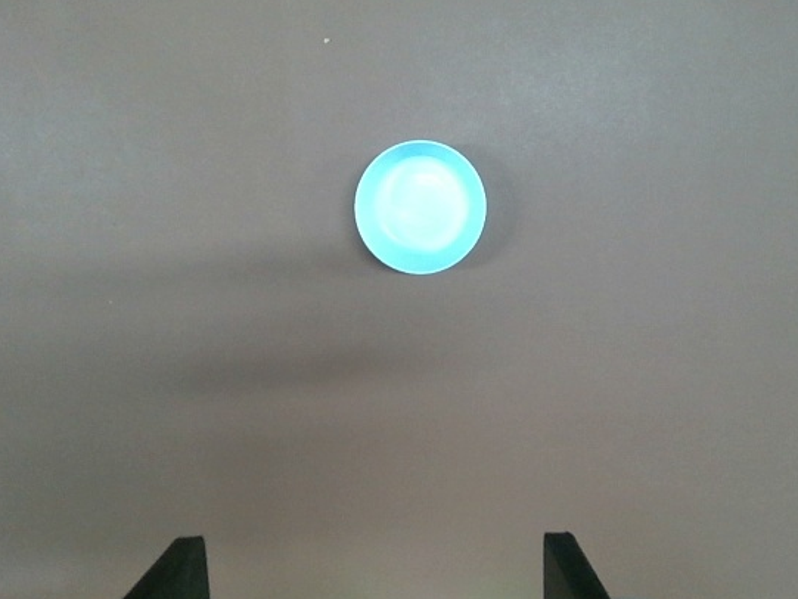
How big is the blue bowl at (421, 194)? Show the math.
Real size ~ 12.3 cm
Opposite edges: (420, 140), (420, 273)
Apparent size = 273 - 140 = 133 px
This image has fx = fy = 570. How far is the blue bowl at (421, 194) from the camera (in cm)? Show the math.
Depth = focal length * real size / apparent size = 570 * 12.3 / 133 = 52.7 cm
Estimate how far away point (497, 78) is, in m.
0.52
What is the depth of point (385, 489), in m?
0.65
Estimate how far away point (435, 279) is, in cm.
58.1
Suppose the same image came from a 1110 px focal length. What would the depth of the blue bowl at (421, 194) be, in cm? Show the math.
Depth = focal length * real size / apparent size = 1110 * 12.3 / 133 = 102.7 cm
